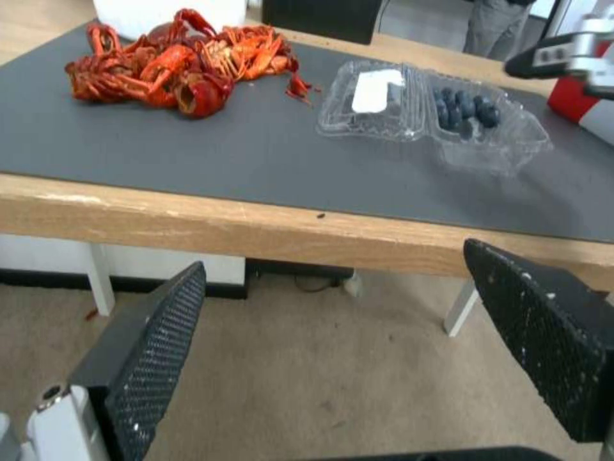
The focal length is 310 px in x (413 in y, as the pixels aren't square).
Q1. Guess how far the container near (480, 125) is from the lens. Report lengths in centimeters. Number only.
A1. 36.3

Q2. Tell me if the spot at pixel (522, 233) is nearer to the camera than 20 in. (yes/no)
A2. yes

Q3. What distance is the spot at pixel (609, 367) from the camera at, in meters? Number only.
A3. 0.063

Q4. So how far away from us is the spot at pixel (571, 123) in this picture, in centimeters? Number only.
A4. 50.0

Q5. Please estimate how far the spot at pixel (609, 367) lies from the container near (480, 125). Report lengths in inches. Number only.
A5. 14.0

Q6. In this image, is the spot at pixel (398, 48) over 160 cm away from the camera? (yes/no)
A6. no

